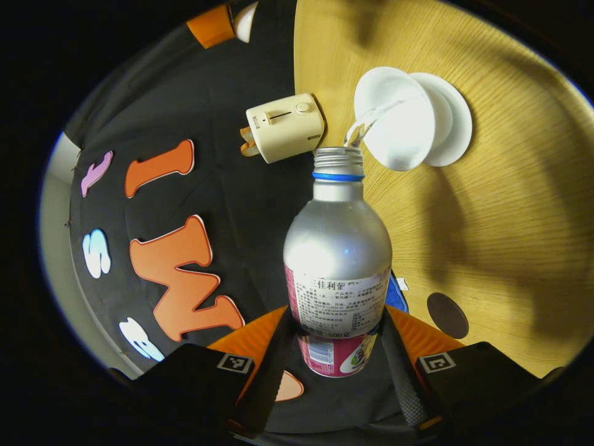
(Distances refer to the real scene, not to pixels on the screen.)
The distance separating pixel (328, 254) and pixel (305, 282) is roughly 21 mm.
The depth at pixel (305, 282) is 94 mm.
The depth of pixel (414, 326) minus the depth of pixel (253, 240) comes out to -415 mm.
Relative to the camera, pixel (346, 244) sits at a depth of 86 mm.
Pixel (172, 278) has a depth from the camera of 472 mm.
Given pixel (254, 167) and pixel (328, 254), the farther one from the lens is pixel (254, 167).
